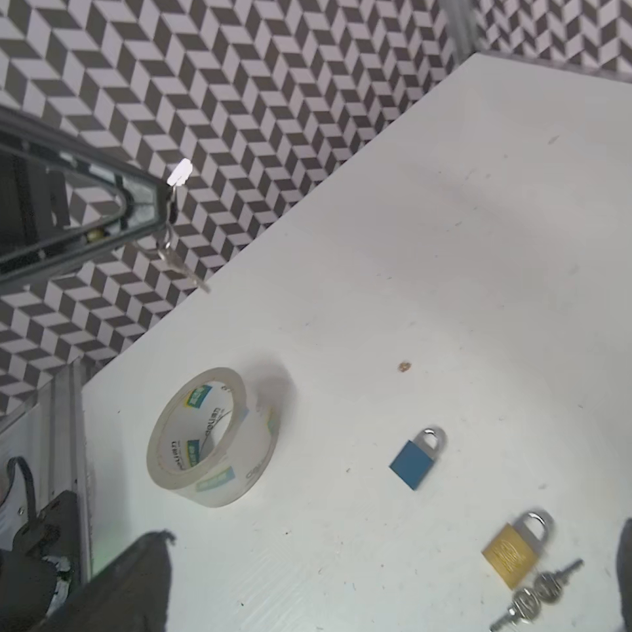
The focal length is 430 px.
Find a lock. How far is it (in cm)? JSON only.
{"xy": [514, 547], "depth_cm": 26.5}
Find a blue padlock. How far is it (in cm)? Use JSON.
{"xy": [419, 454], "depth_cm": 32.4}
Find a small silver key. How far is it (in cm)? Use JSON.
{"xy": [550, 583], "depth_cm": 25.2}
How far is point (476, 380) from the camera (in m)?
0.344
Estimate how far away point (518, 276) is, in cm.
38.3
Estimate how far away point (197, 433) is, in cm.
42.4
